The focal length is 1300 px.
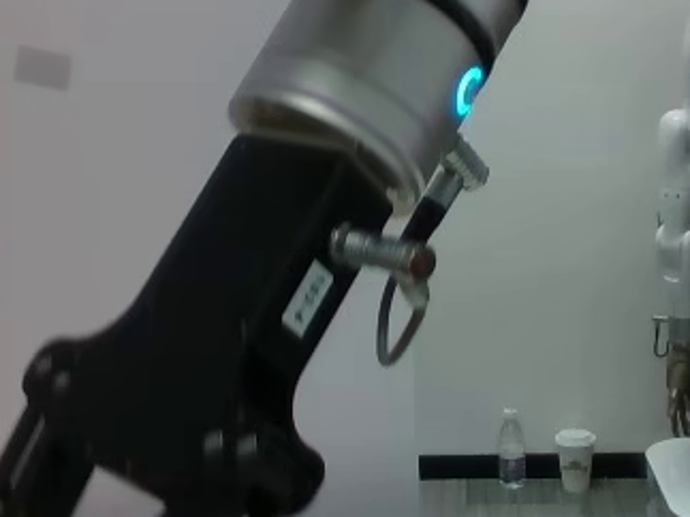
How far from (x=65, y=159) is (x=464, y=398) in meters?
2.265

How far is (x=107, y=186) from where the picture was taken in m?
0.753

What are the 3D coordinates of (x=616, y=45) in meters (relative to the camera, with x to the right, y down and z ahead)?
(0.568, -0.446, 2.715)

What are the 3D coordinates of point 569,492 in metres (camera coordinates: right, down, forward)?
(0.516, 0.540, 2.964)

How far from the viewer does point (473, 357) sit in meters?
2.918

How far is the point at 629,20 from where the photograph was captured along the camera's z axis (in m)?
2.699

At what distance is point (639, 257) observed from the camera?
2822 millimetres

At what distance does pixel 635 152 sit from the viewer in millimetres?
2768

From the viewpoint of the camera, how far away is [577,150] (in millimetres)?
2780

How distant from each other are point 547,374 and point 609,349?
150mm

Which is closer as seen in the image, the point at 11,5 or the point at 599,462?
the point at 11,5

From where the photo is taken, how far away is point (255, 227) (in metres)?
0.353

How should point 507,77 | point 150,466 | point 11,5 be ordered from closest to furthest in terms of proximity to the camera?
point 150,466 < point 11,5 < point 507,77

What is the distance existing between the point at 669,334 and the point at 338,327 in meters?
1.763

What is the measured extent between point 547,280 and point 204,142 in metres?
2.181

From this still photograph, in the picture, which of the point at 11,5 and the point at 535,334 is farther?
the point at 535,334

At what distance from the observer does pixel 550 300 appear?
9.408ft

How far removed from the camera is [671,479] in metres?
2.203

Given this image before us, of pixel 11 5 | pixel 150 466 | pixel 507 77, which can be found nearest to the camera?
pixel 150 466

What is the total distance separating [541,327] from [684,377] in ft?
1.721

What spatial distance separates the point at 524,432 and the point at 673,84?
841mm

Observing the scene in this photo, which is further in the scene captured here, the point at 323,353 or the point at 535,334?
the point at 535,334

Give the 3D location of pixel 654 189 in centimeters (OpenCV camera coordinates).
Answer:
(66.8, -15.0, 278.3)
